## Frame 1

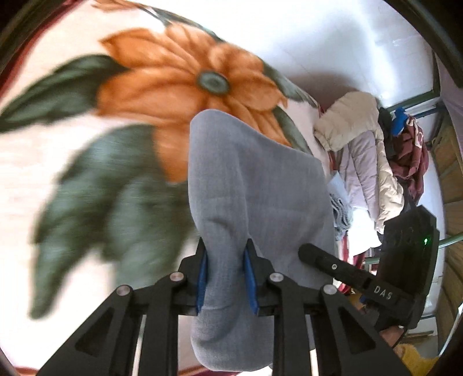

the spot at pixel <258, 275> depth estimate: 8 cm
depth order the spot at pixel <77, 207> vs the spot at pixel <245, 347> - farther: The spot at pixel <77, 207>
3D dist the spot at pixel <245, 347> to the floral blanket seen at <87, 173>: 22 cm
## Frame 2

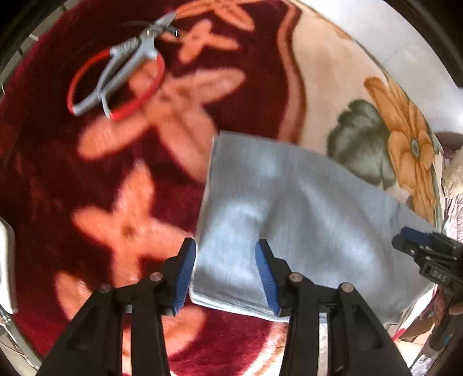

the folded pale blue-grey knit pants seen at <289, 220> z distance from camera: 14 cm
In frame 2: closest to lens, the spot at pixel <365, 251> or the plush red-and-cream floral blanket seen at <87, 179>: The plush red-and-cream floral blanket seen at <87, 179>
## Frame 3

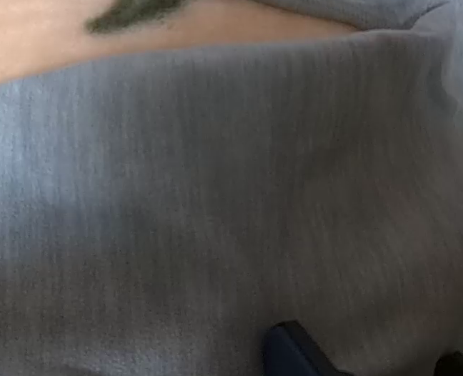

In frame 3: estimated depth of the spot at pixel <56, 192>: 11 cm
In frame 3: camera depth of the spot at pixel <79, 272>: 10 cm
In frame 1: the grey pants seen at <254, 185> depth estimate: 14 cm
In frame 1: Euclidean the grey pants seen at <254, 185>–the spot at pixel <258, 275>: 7 cm
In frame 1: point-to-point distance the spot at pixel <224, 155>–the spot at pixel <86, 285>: 18 cm
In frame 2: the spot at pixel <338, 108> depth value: 19 cm
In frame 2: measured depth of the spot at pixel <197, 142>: 14 cm
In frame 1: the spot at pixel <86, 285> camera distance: 12 cm
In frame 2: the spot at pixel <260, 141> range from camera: 15 cm
